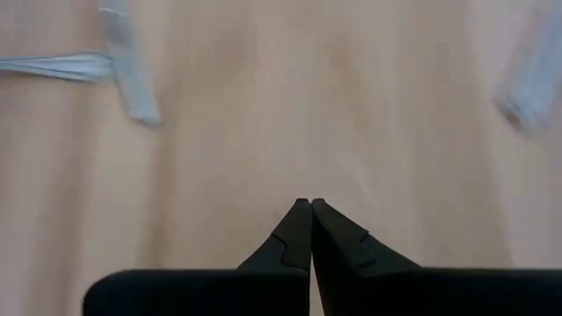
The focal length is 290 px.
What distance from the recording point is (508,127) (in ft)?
0.558

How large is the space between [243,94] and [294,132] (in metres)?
0.040

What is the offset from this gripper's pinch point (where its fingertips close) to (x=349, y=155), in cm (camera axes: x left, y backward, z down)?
(-2.9, -5.7, -2.1)

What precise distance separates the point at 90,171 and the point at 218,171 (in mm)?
75

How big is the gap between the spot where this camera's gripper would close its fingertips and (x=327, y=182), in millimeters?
56

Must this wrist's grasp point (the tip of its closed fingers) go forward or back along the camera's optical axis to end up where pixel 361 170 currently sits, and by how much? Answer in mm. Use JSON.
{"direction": "forward", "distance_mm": 55}

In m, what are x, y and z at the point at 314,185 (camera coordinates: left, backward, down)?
(-0.019, -0.162, 0.015)

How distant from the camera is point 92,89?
177 mm

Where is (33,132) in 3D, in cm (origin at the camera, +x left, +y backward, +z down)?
(15.2, -17.1, -1.6)

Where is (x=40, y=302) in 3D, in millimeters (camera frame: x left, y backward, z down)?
(128, -149, 76)

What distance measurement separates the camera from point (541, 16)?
188mm

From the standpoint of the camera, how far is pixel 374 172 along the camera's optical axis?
0.538 ft

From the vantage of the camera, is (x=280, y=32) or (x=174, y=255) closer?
(x=174, y=255)

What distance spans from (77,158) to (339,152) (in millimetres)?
155

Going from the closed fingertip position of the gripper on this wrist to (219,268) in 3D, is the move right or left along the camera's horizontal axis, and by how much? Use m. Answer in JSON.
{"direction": "left", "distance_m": 0.045}

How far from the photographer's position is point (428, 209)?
6.27 inches

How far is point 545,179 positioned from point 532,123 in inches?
1.36

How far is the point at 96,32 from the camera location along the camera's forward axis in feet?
0.615

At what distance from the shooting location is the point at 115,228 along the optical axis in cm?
15.7

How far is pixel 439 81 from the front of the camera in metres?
0.177

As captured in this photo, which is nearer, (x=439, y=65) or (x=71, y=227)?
(x=71, y=227)

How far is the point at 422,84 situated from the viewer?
0.177 m

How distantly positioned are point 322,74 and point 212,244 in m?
0.121

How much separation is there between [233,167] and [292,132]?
0.134ft

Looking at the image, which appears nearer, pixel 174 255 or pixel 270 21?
pixel 174 255
